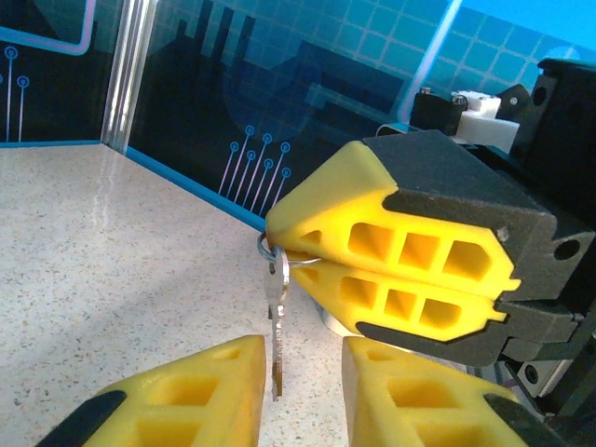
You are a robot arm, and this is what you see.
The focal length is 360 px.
**to reach the key at pixel x=276, y=317 the gripper should move how much each direction in its frame**
Left by 0.7 centimetres / up by 0.7 centimetres / forward by 0.7 centimetres

